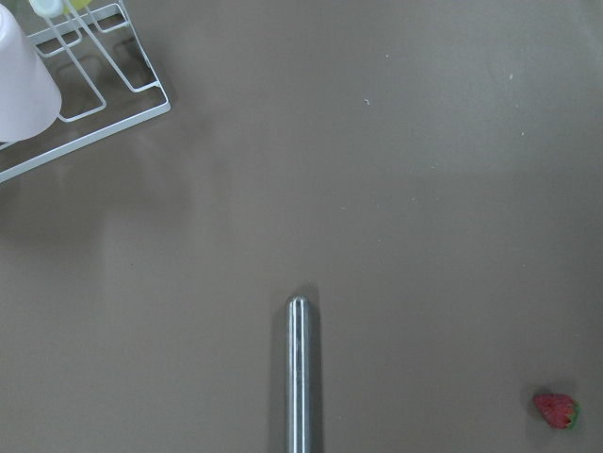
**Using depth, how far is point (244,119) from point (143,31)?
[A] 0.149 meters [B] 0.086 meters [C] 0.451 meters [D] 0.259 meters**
[A] 0.149 meters

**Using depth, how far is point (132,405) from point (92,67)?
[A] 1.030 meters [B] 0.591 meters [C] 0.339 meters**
[C] 0.339 meters

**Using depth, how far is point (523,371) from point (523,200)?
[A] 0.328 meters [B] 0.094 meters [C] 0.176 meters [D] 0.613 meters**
[C] 0.176 meters

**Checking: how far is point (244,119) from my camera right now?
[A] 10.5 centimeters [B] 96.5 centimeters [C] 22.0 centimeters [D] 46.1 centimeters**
[D] 46.1 centimeters

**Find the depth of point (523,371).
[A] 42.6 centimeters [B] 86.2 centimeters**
[A] 42.6 centimeters

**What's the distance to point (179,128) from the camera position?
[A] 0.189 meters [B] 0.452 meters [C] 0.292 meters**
[B] 0.452 meters

